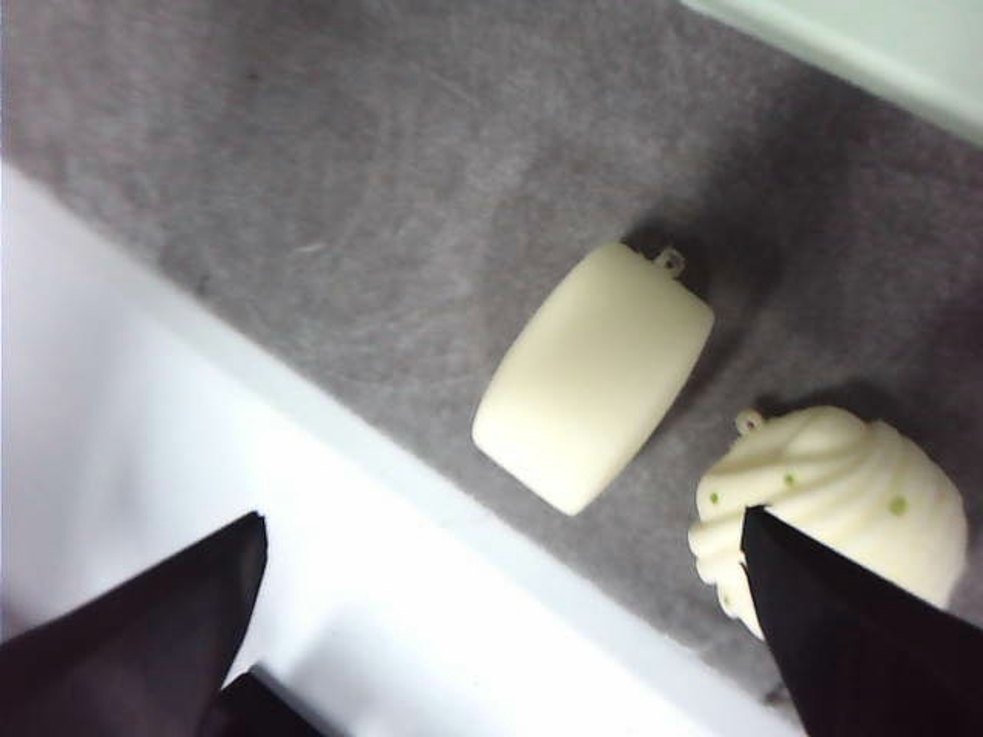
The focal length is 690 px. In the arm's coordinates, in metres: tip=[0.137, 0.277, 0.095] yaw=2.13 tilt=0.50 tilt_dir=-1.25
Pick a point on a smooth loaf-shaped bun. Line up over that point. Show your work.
Smooth loaf-shaped bun: at (599, 364)
Going straight down, the gripper lands at: (580, 466)
Offset right in the picture: about 0.001 m
Offset up in the picture: about 0.023 m
Picture right, in the arm's axes = (cos(yaw), sin(yaw)) = (cos(2.13), sin(2.13)) = (-0.531, 0.848)
Picture up, in the arm's axes = (-sin(yaw), cos(yaw)) = (-0.848, -0.531)
Move = offset right * picture right + offset up * picture up = 0.001 * (-0.531, 0.848) + 0.023 * (-0.848, -0.531) = (-0.020, -0.011) m
Goal = tip + move = (0.137, 0.277) + (-0.020, -0.011) = (0.117, 0.266) m
Length of the move = sqrt((-0.020)^2 + (-0.011)^2) = 0.023 m
Lined up before moving (within 0.02 m)? 0.023 >= 0.02, so no
